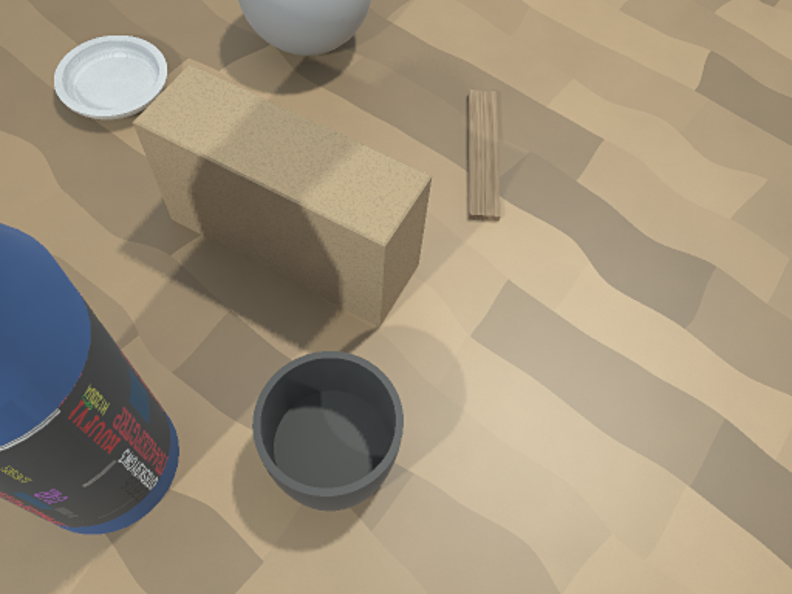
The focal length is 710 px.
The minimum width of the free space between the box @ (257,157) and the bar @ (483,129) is 0.03m.
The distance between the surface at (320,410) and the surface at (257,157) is 0.10m.
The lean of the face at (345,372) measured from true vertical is 2 degrees.
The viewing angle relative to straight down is 28 degrees.
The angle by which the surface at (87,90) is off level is 0 degrees.
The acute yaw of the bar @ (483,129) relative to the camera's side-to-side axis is 87 degrees.
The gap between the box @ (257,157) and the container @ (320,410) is 0.03m.
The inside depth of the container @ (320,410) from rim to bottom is 0.03m.
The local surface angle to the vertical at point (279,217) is 0 degrees.
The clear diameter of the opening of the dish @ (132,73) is 0.05m.
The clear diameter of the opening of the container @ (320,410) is 0.05m.
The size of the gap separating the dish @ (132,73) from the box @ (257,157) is 0.05m.
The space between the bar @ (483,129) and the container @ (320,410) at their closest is 0.10m.
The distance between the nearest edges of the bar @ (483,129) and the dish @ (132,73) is 0.15m.
